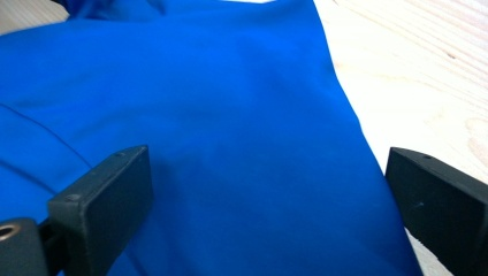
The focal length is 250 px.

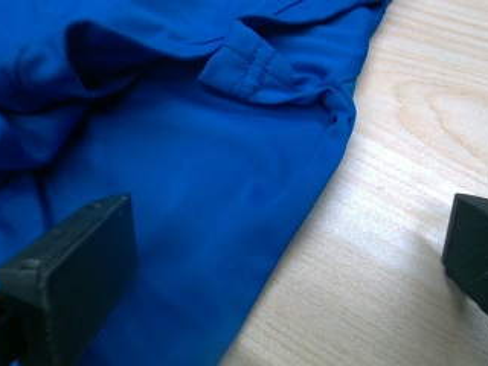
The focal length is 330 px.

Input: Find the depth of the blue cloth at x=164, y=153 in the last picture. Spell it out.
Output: Ten centimetres.
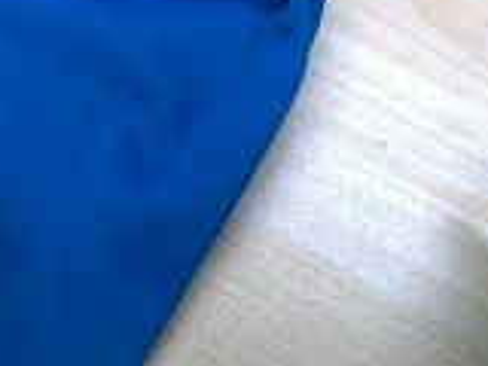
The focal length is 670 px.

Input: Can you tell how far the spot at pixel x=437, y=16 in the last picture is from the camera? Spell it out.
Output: Twelve centimetres.
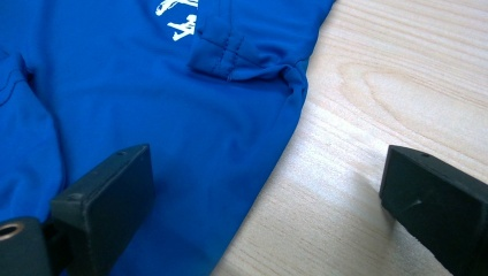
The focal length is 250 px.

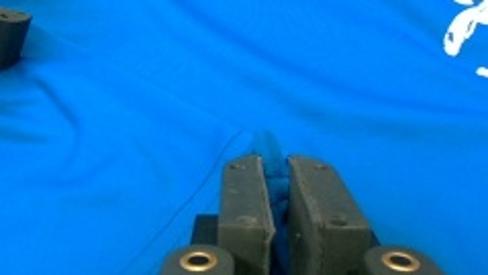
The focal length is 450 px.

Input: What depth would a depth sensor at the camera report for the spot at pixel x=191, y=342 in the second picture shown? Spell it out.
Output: Eight centimetres.
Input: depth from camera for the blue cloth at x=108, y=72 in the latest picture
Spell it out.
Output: Eighteen centimetres.
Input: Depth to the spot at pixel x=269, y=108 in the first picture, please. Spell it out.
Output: Eleven centimetres.
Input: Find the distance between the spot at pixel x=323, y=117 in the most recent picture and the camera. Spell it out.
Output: Fifteen centimetres.
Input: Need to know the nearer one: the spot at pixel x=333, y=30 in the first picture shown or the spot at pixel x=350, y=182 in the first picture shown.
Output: The spot at pixel x=350, y=182 in the first picture shown.
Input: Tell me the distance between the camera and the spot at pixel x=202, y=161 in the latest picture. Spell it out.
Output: Fifteen centimetres.
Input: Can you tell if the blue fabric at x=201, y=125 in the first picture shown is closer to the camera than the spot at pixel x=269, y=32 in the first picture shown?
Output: Yes.
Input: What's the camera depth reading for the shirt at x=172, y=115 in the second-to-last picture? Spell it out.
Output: Ten centimetres.
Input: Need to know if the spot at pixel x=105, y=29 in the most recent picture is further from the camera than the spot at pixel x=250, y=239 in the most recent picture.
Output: Yes.
